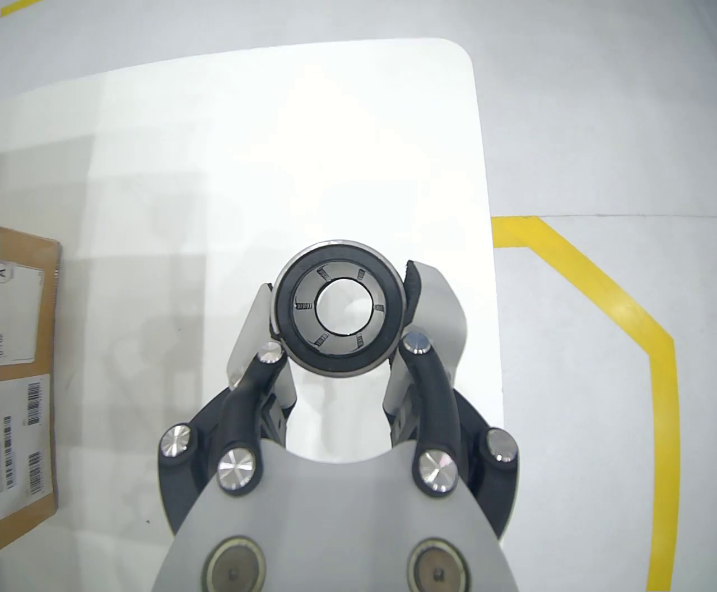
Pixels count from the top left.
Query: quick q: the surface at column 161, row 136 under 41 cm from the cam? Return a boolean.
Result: True
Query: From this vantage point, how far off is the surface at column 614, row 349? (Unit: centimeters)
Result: 73.4
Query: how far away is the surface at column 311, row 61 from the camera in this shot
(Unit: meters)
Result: 0.226
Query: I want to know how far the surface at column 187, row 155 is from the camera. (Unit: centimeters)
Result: 22.3
